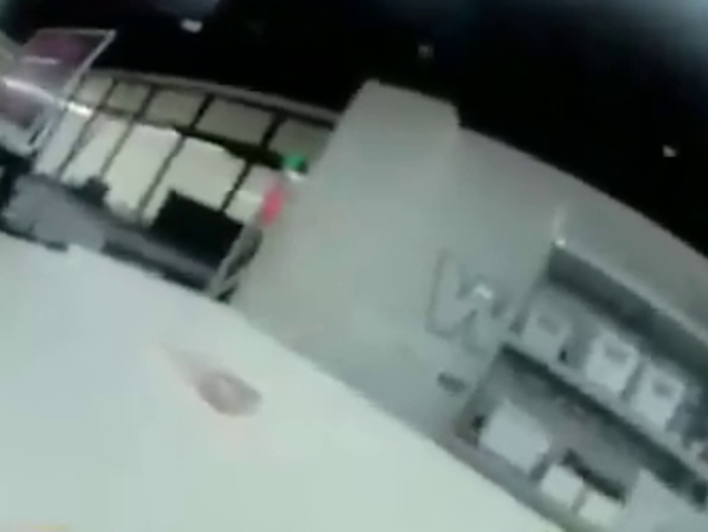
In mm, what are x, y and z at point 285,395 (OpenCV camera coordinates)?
(-100, 190, 639)

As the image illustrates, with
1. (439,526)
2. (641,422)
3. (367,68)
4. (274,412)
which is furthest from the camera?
(367,68)

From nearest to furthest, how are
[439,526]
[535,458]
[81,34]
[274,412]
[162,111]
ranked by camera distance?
[439,526] → [274,412] → [81,34] → [535,458] → [162,111]

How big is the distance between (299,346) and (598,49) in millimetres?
2530

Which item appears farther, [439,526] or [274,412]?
[274,412]

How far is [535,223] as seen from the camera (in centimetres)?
280.3

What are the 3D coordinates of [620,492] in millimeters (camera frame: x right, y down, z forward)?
(1699, 1248, 2144)

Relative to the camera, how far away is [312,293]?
2.952m

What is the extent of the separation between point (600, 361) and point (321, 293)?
1.772 m

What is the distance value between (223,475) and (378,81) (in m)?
3.405

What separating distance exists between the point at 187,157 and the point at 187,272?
6.938 ft

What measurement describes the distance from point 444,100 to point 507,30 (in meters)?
0.977

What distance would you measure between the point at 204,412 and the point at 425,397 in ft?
7.963

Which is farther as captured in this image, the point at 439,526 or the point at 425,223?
the point at 425,223

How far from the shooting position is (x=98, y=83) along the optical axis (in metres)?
4.917

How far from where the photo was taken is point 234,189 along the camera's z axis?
408.4cm

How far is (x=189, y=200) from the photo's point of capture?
3.755m

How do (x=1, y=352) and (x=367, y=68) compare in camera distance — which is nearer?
(x=1, y=352)

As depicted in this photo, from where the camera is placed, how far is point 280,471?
35.0cm

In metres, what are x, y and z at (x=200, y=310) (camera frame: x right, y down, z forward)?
(-0.328, 0.092, 0.923)

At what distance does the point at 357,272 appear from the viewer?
2.947m

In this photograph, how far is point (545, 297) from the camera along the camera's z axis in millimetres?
2583

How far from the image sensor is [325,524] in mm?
298
